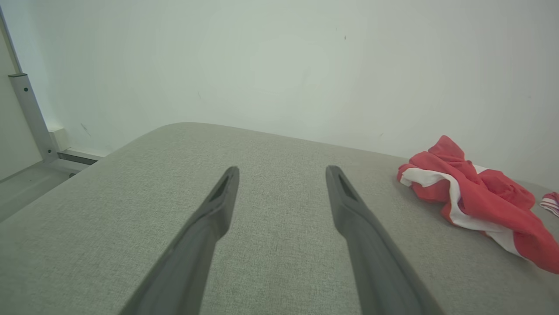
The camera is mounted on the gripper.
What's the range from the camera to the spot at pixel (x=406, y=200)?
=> About 13.0 in
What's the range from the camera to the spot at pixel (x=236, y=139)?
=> About 17.6 in
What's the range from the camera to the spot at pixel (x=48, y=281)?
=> About 7.2 in
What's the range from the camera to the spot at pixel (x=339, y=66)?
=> About 22.9 in
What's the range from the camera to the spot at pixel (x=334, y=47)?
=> About 22.1 in
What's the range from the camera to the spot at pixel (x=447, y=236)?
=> About 10.8 in
